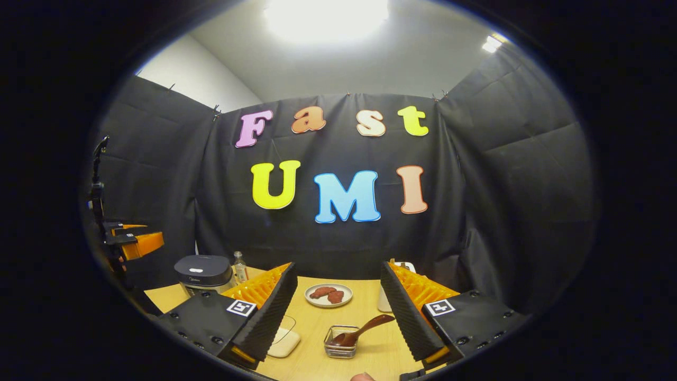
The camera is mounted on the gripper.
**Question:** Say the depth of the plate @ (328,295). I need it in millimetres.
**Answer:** 601mm

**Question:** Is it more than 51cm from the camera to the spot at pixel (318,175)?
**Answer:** yes

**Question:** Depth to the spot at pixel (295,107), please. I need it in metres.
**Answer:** 1.14m

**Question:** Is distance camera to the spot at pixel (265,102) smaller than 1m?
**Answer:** no

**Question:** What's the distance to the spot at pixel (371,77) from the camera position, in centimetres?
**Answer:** 215cm

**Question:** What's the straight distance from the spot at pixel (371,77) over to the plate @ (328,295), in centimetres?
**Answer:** 314cm

